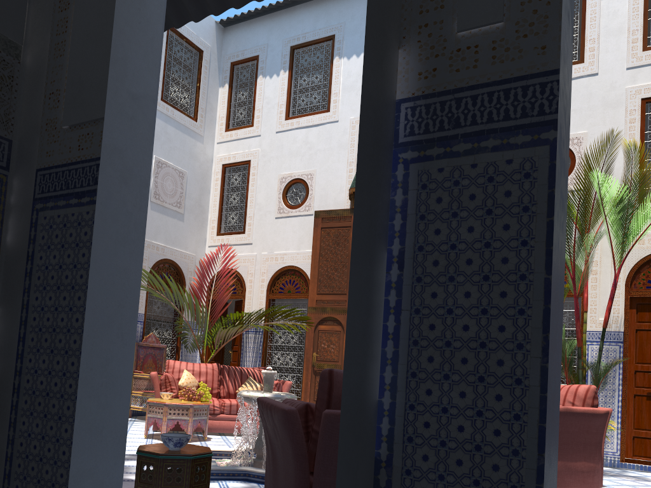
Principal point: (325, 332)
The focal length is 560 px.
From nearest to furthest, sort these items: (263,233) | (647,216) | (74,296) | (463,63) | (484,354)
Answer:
1. (484,354)
2. (463,63)
3. (74,296)
4. (647,216)
5. (263,233)

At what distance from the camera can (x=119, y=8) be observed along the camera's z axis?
4.23 feet

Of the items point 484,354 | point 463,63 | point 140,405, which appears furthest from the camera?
point 140,405

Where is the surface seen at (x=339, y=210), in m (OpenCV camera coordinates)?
(0.16, -1.39, 6.38)

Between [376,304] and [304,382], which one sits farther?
[304,382]

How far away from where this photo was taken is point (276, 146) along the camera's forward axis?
7014mm

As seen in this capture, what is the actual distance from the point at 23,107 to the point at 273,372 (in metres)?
2.36

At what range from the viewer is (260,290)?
6.91 meters

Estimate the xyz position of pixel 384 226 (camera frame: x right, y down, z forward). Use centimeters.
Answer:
(11, -20, 104)

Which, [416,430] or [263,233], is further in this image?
[263,233]

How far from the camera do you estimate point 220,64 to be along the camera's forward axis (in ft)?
24.9

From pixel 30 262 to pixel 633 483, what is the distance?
4.17 meters

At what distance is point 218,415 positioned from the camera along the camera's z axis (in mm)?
5297

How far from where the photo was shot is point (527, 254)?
3.04 ft

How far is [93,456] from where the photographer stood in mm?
1255

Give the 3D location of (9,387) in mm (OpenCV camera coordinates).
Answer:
(-909, 161, 1604)

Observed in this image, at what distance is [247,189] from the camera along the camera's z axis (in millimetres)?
7179

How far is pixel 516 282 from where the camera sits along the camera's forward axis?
3.06 ft

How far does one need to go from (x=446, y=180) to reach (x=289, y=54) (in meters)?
6.89

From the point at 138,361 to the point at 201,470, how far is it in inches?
178

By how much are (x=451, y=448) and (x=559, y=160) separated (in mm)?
489

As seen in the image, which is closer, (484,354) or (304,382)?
(484,354)

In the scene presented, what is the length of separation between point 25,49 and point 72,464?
4.35 ft
